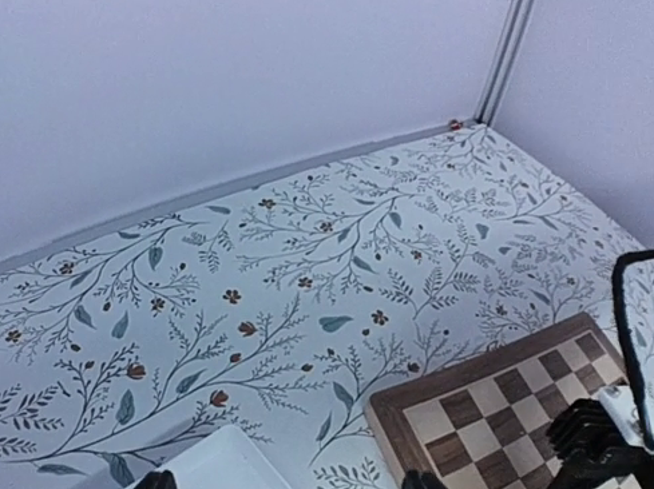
Q: By what amount is the surface at (590, 374) deeper than the surface at (70, 438)? Report lengths in centimeters.
A: 10.2 centimeters.
Q: is the camera less than 20 centimeters away from the surface at (504, 267)
A: No.
Q: Which one's further back, the surface at (149, 329) or the surface at (389, 104)?
A: The surface at (389, 104).
